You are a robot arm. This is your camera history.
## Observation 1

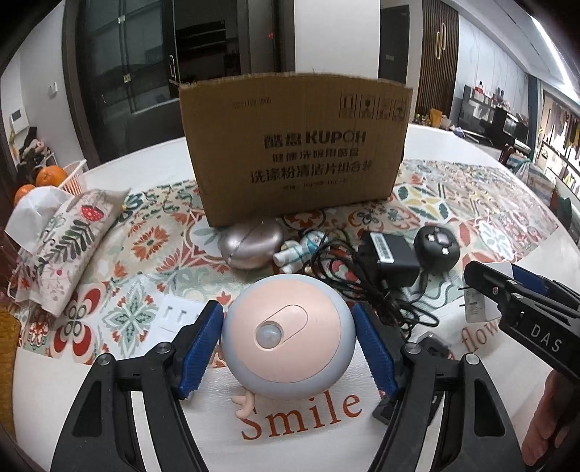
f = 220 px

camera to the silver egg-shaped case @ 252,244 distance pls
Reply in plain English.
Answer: From the viewpoint of this photo, the silver egg-shaped case @ 252,244 is 18.6 cm away.
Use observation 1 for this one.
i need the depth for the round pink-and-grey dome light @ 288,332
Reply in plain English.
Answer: From the lens, the round pink-and-grey dome light @ 288,332 is about 9.6 cm away.
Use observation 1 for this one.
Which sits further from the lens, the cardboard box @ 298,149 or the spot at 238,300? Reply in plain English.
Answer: Between the cardboard box @ 298,149 and the spot at 238,300, the one that lies farther from the camera is the cardboard box @ 298,149.
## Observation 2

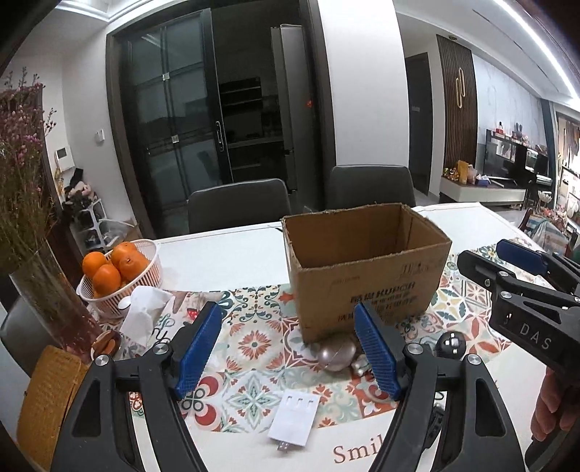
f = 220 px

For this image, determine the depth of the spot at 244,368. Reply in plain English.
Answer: Seen from the camera, the spot at 244,368 lies at a depth of 29.7 cm.
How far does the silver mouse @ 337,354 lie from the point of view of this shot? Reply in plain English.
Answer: Along the camera's viewing axis, the silver mouse @ 337,354 is 27.7 cm out.
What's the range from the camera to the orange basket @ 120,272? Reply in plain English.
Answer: The orange basket @ 120,272 has a depth from the camera of 38.6 cm.
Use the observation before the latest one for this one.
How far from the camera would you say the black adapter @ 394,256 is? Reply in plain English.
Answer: The black adapter @ 394,256 sits 16.5 cm from the camera.
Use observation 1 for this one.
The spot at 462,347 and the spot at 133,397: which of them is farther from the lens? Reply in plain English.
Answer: Seen from the camera, of the spot at 462,347 and the spot at 133,397 the further one is the spot at 462,347.
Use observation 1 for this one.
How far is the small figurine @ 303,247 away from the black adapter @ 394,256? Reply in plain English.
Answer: The distance separating the small figurine @ 303,247 and the black adapter @ 394,256 is roughly 7.6 cm.
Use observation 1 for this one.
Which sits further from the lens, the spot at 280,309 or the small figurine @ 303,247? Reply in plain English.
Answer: Of the small figurine @ 303,247 and the spot at 280,309, the one with the larger depth is the small figurine @ 303,247.
